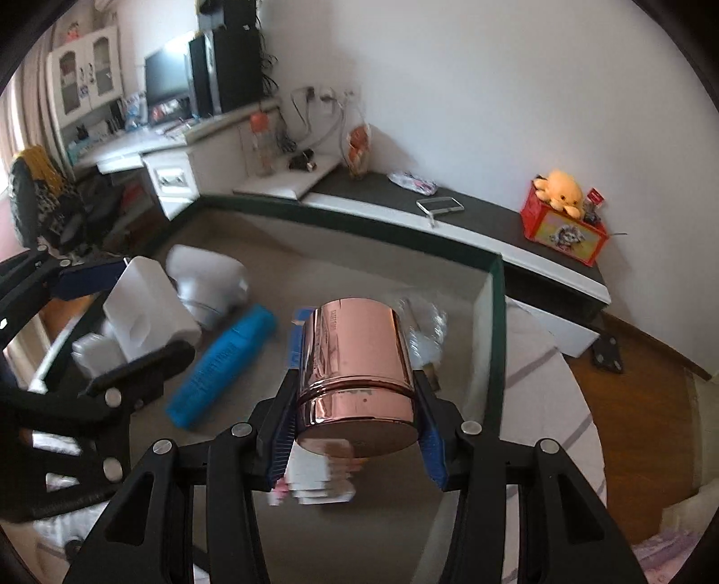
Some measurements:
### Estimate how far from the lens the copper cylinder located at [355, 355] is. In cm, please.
Its depth is about 9.4cm.

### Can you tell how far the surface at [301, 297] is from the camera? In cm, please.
Looks like 21.2cm.

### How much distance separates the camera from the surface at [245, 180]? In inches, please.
Roughly 37.2in from the viewpoint.

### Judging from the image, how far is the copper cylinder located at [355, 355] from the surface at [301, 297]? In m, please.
roughly 0.127m

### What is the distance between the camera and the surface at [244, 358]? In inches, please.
Roughly 6.6in.

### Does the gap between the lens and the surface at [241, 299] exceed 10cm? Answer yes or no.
yes

